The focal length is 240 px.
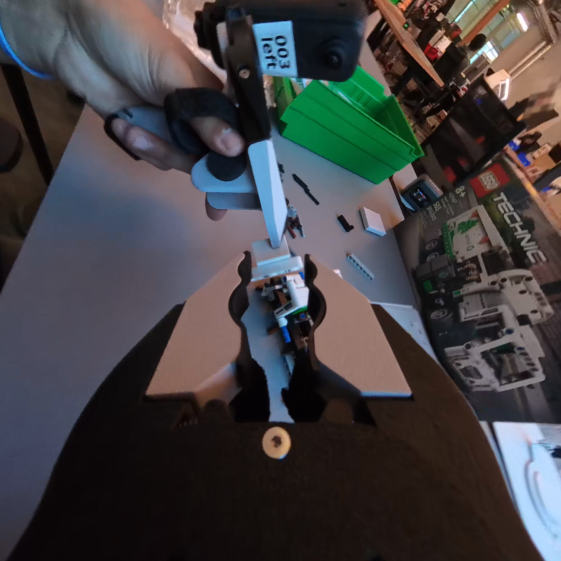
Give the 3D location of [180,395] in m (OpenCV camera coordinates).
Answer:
(-0.027, 0.031, 0.062)

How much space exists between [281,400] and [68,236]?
231 millimetres

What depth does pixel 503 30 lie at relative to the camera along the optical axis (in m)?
4.70

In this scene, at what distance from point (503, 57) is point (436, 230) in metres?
7.61

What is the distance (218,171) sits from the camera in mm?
155

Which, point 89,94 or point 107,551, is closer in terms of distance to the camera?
point 107,551

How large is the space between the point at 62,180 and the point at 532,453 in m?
0.74

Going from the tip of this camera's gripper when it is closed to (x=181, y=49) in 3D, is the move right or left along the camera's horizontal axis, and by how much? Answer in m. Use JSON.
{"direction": "left", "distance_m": 0.061}

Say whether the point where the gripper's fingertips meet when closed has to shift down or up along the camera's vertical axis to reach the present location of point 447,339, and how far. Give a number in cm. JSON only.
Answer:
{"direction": "down", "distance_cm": 10.8}

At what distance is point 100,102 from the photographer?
0.17 m

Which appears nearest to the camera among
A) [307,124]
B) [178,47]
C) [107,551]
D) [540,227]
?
[107,551]

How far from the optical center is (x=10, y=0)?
0.13 meters

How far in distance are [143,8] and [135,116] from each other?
58mm

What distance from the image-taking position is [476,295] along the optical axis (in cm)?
34.6

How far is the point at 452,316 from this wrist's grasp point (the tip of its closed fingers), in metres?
0.35

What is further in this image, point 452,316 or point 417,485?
point 452,316

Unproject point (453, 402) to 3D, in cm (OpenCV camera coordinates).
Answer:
(4.4, 3.1, 6.0)

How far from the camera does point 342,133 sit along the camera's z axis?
1.370 ft

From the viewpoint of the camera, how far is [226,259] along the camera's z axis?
10.17 inches

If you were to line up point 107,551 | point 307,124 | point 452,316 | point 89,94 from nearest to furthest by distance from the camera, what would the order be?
point 107,551, point 89,94, point 452,316, point 307,124

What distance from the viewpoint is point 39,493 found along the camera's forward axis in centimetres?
13.2

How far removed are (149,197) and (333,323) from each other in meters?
0.24

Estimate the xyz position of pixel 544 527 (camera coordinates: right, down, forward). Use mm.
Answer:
(370, 347, 331)

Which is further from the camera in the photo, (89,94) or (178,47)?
(89,94)

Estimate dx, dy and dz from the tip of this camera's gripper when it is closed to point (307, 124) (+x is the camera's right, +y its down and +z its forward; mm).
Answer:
(46, -249, 245)

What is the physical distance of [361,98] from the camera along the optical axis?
0.55m

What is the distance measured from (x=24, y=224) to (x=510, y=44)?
8143mm
